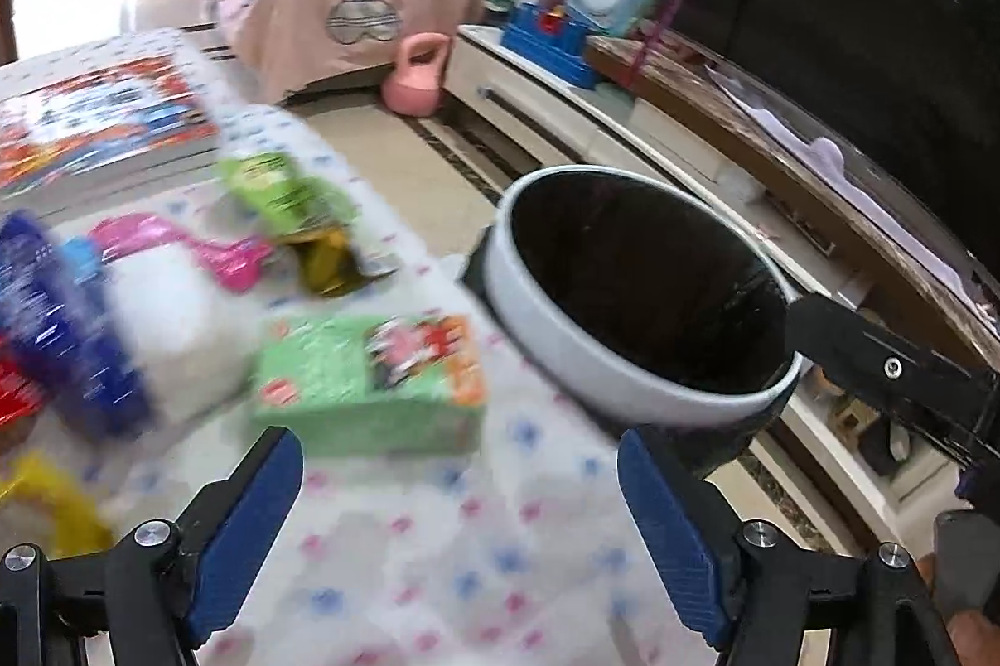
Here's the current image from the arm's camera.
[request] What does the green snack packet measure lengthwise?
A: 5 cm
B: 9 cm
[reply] B: 9 cm
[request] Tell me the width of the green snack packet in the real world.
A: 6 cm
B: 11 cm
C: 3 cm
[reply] A: 6 cm
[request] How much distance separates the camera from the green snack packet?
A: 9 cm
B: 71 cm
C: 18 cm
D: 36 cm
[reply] C: 18 cm
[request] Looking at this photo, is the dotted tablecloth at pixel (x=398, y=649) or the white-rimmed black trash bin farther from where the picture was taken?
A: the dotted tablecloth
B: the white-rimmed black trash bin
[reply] B: the white-rimmed black trash bin
